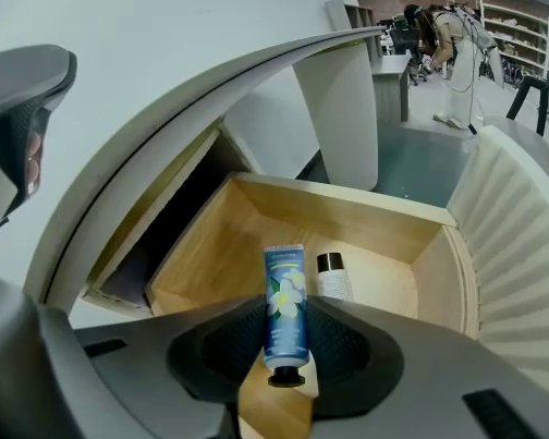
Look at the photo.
<question>What's the z-distance of the blue makeup tube seen at x=284, y=303 from the camera?
A) 101 millimeters
B) 23 millimeters
C) 48 millimeters</question>
<answer>A)</answer>
<question>What's the z-distance of the spot at x=431, y=272 from the camera?
A) 111 millimeters
B) 197 millimeters</question>
<answer>A)</answer>
<question>What's the z-distance of the open wooden drawer seen at x=333, y=205 from the camera?
A) 301 millimeters
B) 163 millimeters</question>
<answer>B)</answer>
<question>What's the z-distance of the small white bottle seen at x=331, y=278 from the camera?
A) 774 millimeters
B) 82 millimeters
C) 173 millimeters
D) 366 millimeters</question>
<answer>C)</answer>
<question>What's the z-distance of the spot at x=186, y=304 from the camera?
A) 403 millimeters
B) 710 millimeters
C) 229 millimeters
D) 1251 millimeters</question>
<answer>C)</answer>
<question>What's the z-distance of the spot at x=339, y=154 from the camera?
A) 470 millimeters
B) 672 millimeters</question>
<answer>B)</answer>
